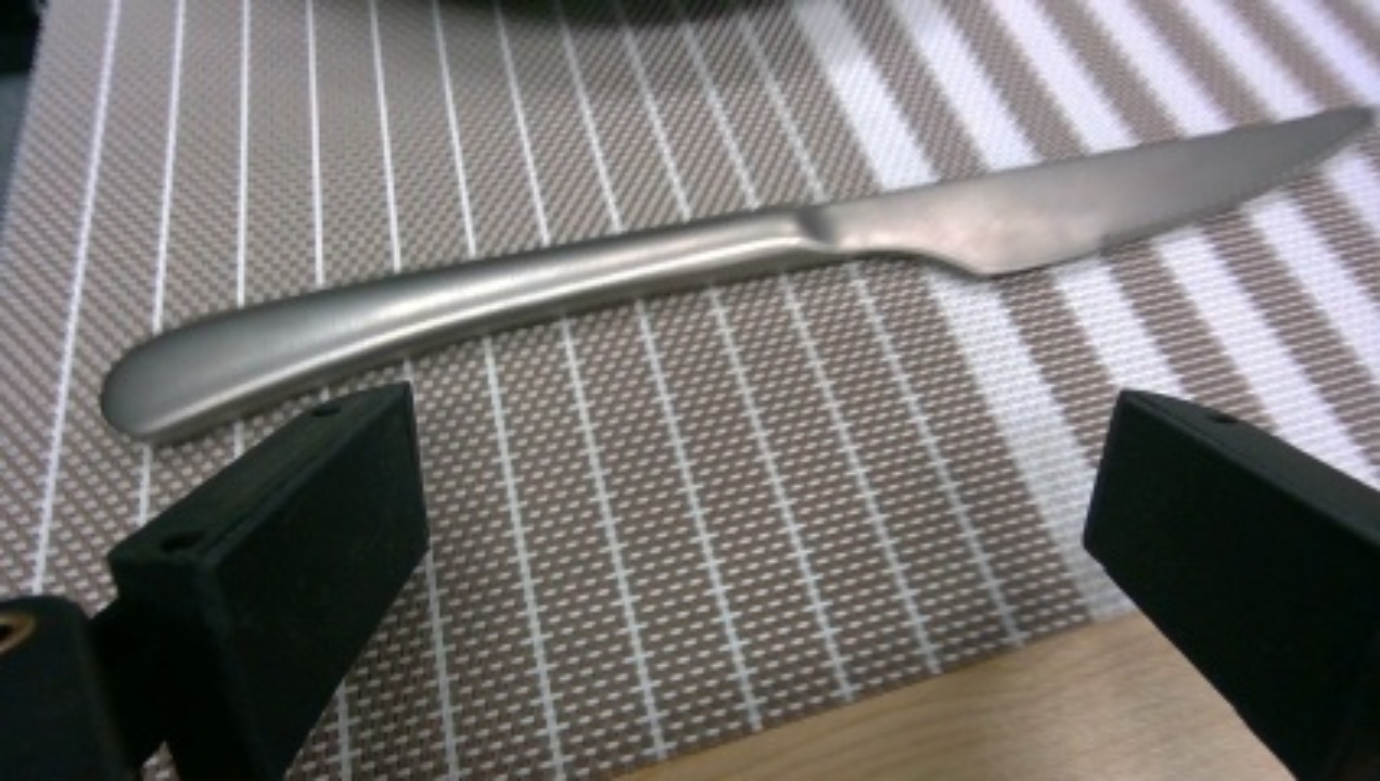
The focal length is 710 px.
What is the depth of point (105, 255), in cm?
11.9
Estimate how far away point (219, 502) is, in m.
0.062
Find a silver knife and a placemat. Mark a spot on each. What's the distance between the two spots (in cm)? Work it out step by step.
Silver knife: at (1026, 219), depth ≈ 12.6 cm
Placemat: at (759, 470), depth ≈ 10.8 cm
Gap across the image ≈ 6.6 cm
Depth gap = 12.6 - 10.8 = 1.8 cm
Distance = sqrt(gap across the image^2 + depth gap^2) = sqrt(6.6^2 + 1.8^2) = 6.8 cm
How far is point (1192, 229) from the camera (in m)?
0.133
